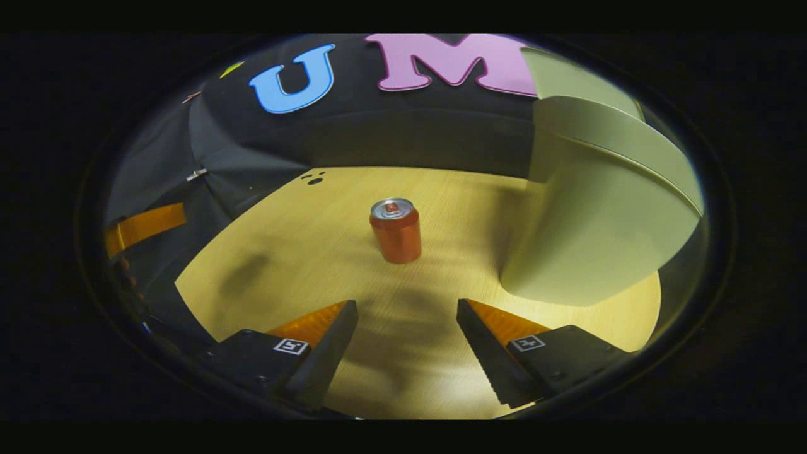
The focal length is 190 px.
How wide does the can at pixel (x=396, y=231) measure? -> 2.4 inches
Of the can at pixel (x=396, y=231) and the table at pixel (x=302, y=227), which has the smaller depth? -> The can
